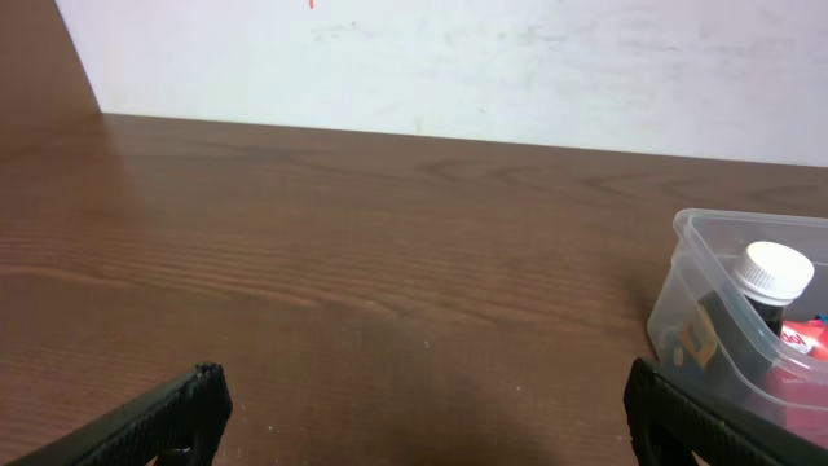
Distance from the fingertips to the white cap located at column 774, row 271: 20.4 cm.
